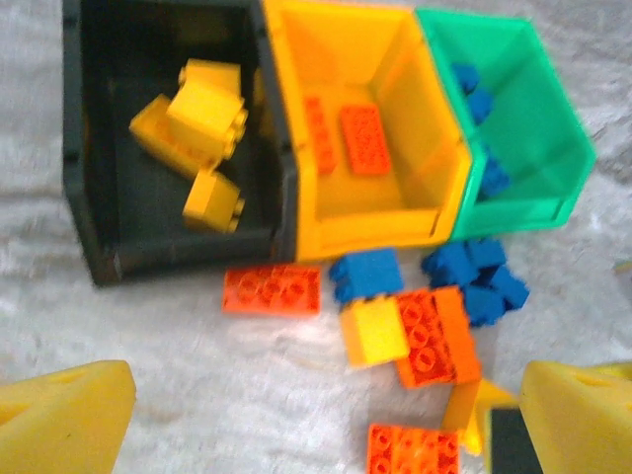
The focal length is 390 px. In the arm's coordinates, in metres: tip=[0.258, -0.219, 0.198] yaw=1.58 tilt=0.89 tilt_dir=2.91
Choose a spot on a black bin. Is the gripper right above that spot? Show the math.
Black bin: pixel (99, 232)
Where the gripper would land: (250, 397)
Offset right in the image ≈ -0.093 m
Offset up in the image ≈ 0.082 m
Image right, in the arm's axes = (cos(yaw), sin(yaw)) = (cos(1.58), sin(1.58)) = (-0.009, 1.000)
Image up, in the arm's axes = (-sin(yaw), cos(yaw)) = (-1.000, -0.009)
Move = offset right * image right + offset up * image up = -0.093 * (-0.009, 1.000) + 0.082 * (-1.000, -0.009) = (-0.081, -0.094) m
Target = tip + move = (0.258, -0.219) + (-0.081, -0.094) = (0.177, -0.313) m
Length of the move = sqrt((-0.081)^2 + (-0.094)^2) = 0.124 m
Lined up (within 0.02 m)? 0.124 >= 0.02, so no
